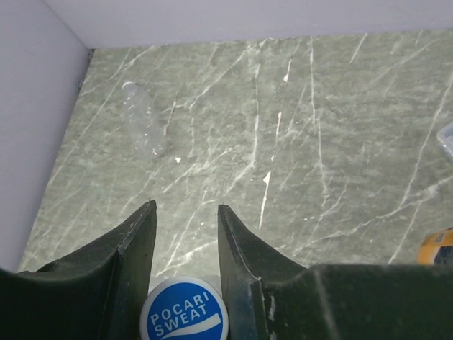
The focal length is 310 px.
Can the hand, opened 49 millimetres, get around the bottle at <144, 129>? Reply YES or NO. NO
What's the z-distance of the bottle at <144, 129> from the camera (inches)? The bottle at <144, 129> sits about 26.1 inches away.
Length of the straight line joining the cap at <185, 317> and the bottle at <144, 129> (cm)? Just about 58.9 centimetres.
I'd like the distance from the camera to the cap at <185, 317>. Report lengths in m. About 0.101 metres.
